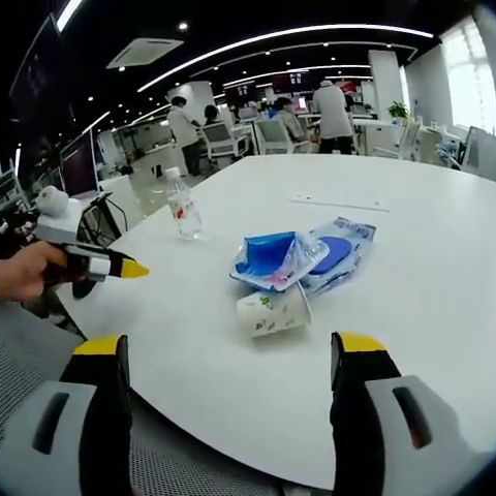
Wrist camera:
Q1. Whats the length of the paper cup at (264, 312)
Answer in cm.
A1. About 8.1 cm, I think.

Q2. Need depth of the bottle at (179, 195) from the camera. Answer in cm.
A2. The camera is 46.4 cm from the bottle at (179, 195).

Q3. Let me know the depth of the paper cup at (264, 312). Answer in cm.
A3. It's roughly 23.9 cm from the lens.

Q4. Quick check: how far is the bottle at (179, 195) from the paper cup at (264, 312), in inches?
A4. I'd say 12.8 in.

